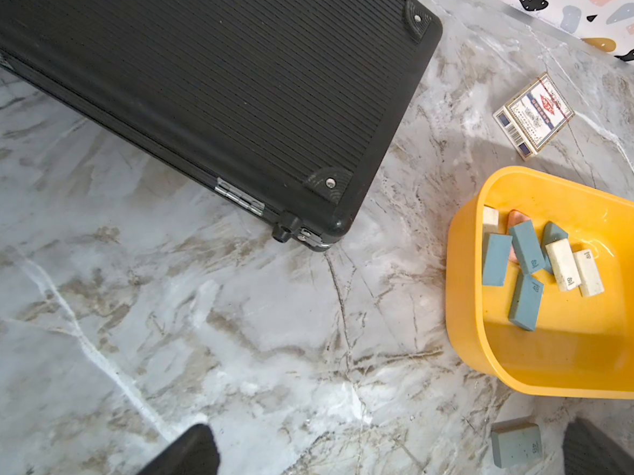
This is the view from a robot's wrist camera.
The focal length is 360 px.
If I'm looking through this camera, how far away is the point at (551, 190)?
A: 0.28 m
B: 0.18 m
A: 0.28 m
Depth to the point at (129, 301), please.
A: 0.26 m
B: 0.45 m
A: 0.26 m
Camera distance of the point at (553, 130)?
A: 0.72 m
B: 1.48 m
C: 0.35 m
C: 0.35 m
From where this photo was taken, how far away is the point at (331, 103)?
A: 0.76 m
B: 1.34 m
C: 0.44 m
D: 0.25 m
D: 0.25 m
